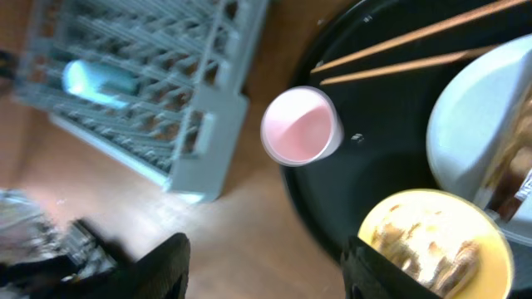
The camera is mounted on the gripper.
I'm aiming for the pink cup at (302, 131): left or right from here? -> right
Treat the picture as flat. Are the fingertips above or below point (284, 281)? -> above
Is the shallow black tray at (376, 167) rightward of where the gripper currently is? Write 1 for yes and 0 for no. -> 1
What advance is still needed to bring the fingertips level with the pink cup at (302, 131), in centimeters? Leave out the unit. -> 21.5
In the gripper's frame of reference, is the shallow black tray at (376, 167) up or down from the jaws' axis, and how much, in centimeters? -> 7.8 down
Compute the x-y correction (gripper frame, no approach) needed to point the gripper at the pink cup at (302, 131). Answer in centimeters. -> 4.2 right, 3.8 down
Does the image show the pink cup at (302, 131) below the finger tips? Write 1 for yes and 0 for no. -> 0
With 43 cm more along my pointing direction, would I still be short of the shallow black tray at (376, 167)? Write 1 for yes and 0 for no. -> 0
